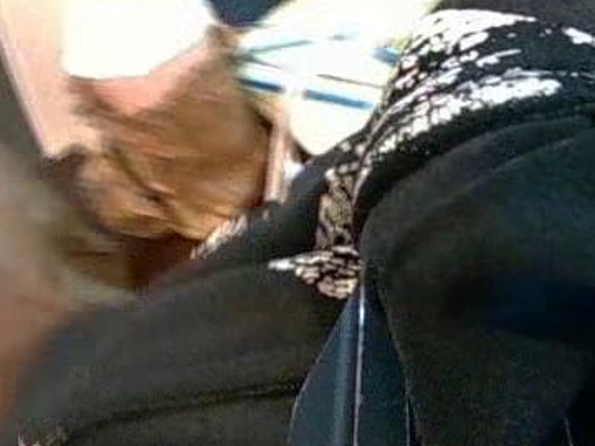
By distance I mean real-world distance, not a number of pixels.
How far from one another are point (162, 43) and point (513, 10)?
0.33 meters

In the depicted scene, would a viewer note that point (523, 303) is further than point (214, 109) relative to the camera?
No

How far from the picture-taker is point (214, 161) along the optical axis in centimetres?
40.7

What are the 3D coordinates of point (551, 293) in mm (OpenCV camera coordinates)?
(23, 6, 60)

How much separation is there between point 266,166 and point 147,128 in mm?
81

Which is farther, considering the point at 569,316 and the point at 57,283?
the point at 57,283

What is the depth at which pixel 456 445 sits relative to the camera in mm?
64

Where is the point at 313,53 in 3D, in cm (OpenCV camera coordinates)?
(1.2, -12.1, 48.0)

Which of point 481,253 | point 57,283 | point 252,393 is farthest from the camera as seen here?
point 57,283

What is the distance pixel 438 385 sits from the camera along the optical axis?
0.07 meters

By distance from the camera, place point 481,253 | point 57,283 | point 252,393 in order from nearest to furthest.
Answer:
point 481,253 → point 252,393 → point 57,283

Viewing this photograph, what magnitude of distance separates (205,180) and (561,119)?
1.166 feet

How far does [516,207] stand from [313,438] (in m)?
0.03

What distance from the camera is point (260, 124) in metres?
0.44

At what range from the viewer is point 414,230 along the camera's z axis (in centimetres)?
6.7

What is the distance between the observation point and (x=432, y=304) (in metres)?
0.07

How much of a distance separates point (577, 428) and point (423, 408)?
15mm

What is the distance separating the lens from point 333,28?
49.8 centimetres

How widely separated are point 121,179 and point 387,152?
363 millimetres

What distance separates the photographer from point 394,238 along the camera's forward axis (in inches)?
2.71

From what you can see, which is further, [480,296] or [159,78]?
[159,78]

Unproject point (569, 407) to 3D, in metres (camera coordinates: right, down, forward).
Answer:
(0.027, 0.019, 0.067)

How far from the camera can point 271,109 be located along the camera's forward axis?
1.506ft
